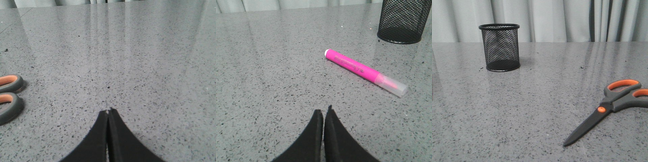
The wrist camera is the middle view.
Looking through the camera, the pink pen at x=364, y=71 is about 211 millimeters away.
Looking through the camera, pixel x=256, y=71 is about 239 millimeters away.
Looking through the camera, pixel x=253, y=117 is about 172 millimeters away.
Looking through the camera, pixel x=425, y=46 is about 278 millimeters away.
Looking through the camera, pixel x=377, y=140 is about 144 millimeters away.
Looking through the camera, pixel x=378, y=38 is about 314 millimeters away.
